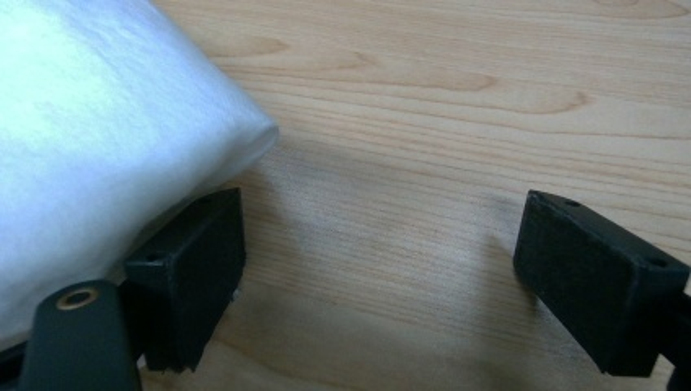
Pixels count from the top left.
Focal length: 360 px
Distance, the surface at (603,233) to the surface at (198,127)? Give it in centimeters. Roughly is fine.
8 centimeters
Okay, the surface at (351,295) versus the surface at (198,127): which one's closer to the camera?
The surface at (198,127)
How do the surface at (272,214) and the surface at (603,233) compare, which is closer to the camera?
The surface at (603,233)
Of the two, the surface at (85,67) and the surface at (515,240), which one is farther back?
The surface at (515,240)
The surface at (515,240) and the surface at (85,67): distance? Give it in centimeters. Roughly is fine.
11 centimeters
